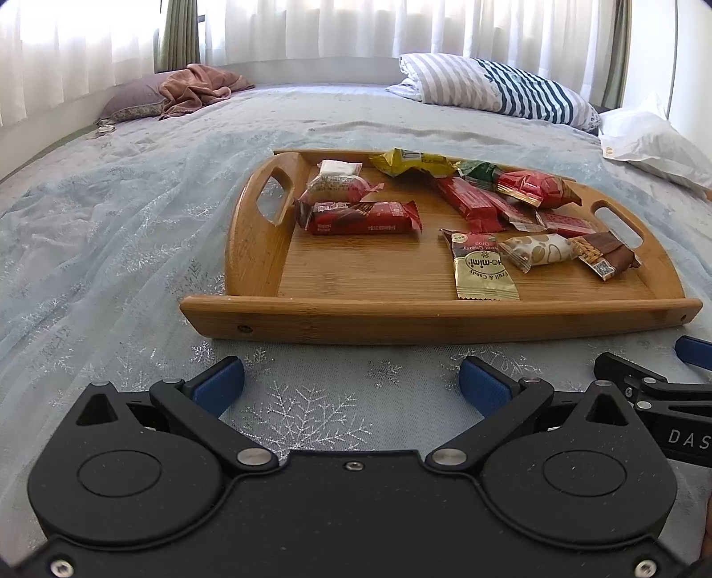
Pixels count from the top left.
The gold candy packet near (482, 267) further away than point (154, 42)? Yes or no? no
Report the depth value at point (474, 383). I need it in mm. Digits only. 122
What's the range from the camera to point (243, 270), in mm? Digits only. 165
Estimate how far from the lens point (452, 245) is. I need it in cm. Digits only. 20.9
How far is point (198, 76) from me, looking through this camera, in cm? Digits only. 101.8
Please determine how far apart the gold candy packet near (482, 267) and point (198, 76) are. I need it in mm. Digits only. 1340
